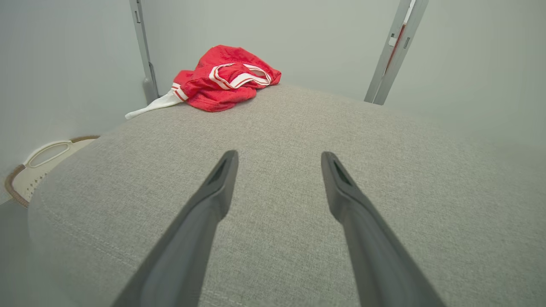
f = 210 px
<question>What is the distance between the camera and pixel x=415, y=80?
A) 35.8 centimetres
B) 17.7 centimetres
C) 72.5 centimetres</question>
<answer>C)</answer>
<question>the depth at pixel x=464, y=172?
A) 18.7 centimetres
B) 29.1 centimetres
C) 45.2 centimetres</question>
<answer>B)</answer>
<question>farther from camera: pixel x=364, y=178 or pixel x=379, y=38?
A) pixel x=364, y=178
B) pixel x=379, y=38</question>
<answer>B)</answer>
